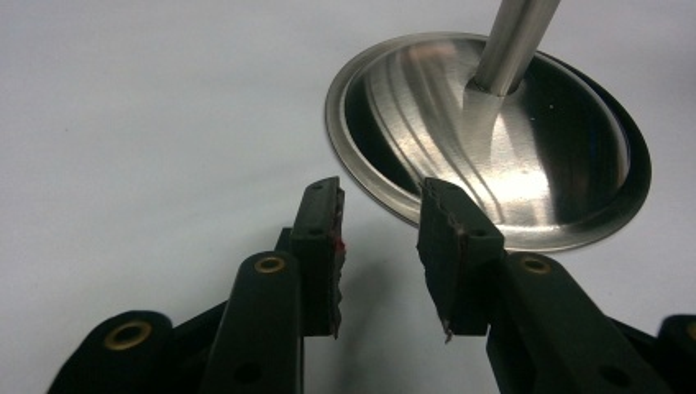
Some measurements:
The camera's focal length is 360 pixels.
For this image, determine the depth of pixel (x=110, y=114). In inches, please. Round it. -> 6 inches.
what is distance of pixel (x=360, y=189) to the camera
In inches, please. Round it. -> Pixel (x=360, y=189) sits about 5 inches away.
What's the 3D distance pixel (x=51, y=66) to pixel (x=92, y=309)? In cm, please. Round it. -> Around 14 centimetres, point to point.
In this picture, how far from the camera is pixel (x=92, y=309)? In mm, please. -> Roughly 106 millimetres.
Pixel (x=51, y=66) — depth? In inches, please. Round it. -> Roughly 7 inches from the viewpoint.
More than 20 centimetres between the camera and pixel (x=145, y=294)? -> No.
